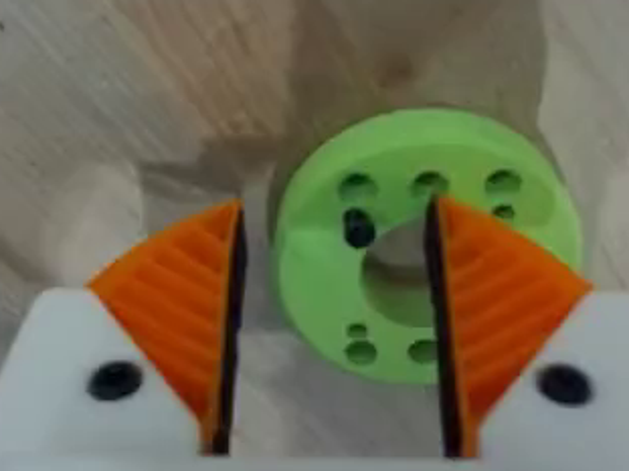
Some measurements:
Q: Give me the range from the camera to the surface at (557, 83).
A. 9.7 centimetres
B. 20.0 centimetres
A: B. 20.0 centimetres
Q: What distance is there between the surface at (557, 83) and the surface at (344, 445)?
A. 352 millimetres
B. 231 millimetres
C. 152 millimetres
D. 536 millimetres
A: C. 152 millimetres
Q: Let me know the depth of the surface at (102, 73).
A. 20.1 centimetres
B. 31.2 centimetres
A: A. 20.1 centimetres
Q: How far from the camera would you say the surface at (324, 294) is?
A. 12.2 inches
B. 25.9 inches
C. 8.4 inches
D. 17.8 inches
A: C. 8.4 inches
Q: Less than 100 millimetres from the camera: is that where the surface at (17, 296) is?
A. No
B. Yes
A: A. No
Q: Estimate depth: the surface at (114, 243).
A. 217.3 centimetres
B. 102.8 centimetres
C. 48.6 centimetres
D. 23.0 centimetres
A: D. 23.0 centimetres
